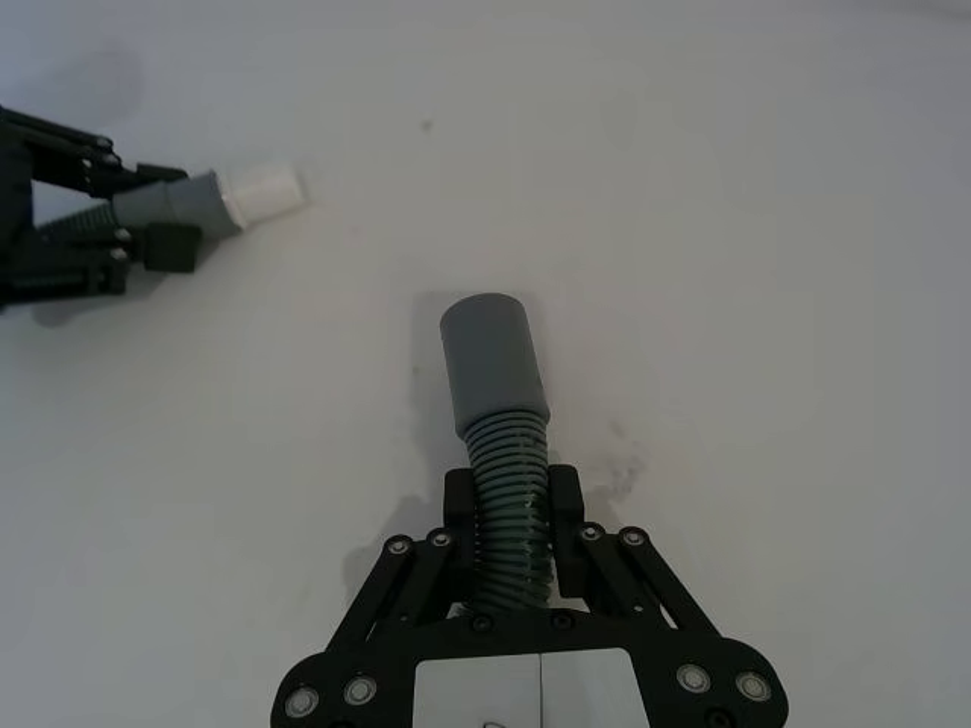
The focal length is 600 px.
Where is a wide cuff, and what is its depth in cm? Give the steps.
Position in the image: (487, 354)
Endpoints: (446, 370), (535, 351)
Size in the image = √((535 - 446)² + (370 - 351)²) = 91 px
Real size ≈ 2.7 cm
Distance = focal length × real size / size in the image = 600 × 2.7 / 91 = 17.8 cm
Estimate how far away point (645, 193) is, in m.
0.24
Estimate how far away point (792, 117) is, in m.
0.25
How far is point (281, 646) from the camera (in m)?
0.17
